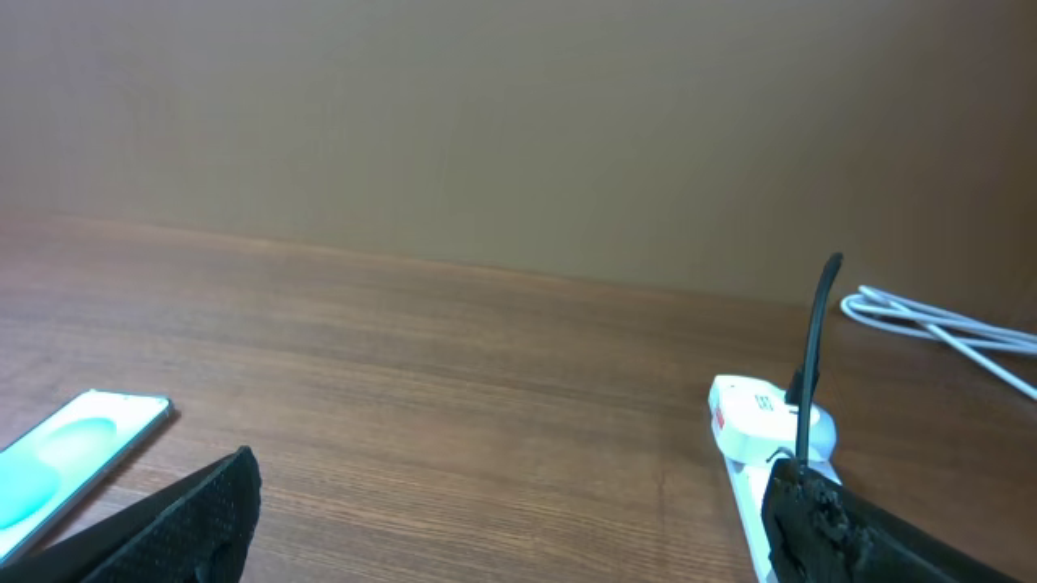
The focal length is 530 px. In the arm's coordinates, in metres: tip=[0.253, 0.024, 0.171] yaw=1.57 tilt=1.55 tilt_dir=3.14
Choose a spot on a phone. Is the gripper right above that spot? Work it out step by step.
Phone: at (59, 460)
Going straight down, the gripper lands: below the image
Gap right in the image ≈ -0.260 m
Gap up in the image ≈ 0.166 m
Image right, in the arm's axes = (cos(yaw), sin(yaw)) = (cos(1.57), sin(1.57)) = (0.001, 1.000)
Image up, in the arm's axes = (-sin(yaw), cos(yaw)) = (-1.000, 0.001)
Move = gap right × image right + gap up × image up = -0.260 × (0.001, 1.000) + 0.166 × (-1.000, 0.001) = (-0.166, -0.260) m
New position = tip + move = (0.253, 0.024) + (-0.166, -0.260) = (0.087, -0.236) m
Length of the move = √((-0.166)² + (-0.260)²) = 0.308 m
Lined up (within 0.02 m)? 0.308 ≥ 0.02, so no
